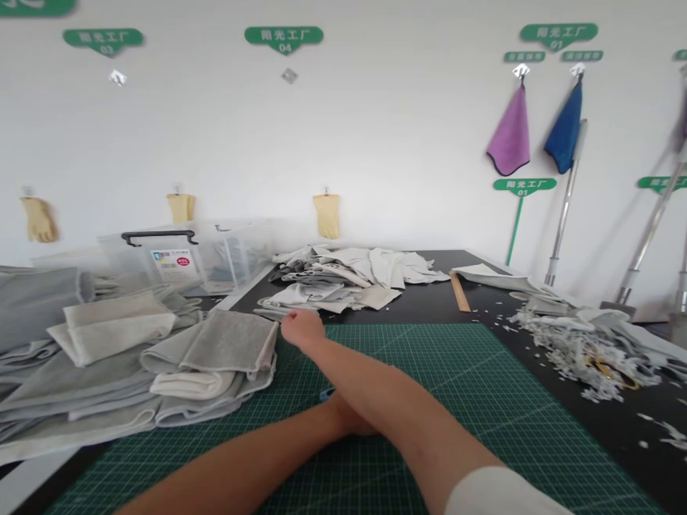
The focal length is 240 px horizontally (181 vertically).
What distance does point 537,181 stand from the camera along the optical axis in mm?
1171

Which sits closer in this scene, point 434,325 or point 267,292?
point 434,325

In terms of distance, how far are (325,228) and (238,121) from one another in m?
0.749

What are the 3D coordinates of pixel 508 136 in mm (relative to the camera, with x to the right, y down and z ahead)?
(772, -754, 1038)

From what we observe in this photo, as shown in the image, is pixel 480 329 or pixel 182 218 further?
pixel 182 218

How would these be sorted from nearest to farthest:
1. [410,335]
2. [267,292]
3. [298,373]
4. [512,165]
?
[298,373] < [410,335] < [267,292] < [512,165]

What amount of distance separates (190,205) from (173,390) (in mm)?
1246

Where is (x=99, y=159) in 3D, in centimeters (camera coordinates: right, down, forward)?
(-125.9, -67.5, 127.6)

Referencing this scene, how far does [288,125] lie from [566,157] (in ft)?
4.403

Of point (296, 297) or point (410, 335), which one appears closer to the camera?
point (410, 335)

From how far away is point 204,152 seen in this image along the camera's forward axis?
113.8 cm

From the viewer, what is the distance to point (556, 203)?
121.0 cm

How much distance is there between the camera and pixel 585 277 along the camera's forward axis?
1.399 meters

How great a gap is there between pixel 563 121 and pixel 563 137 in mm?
89

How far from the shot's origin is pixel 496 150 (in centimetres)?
107.5

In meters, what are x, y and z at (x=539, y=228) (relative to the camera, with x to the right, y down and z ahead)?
(1.114, -0.215, 1.291)

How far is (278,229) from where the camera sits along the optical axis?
1264mm

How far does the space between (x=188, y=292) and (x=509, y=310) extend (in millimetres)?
1029

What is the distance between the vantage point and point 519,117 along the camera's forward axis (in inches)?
39.09

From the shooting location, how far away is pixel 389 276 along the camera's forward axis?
84.3 cm

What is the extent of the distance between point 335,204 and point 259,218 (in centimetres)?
39.9

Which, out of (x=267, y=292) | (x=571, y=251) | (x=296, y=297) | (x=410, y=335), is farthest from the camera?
(x=571, y=251)

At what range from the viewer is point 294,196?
1.211 metres
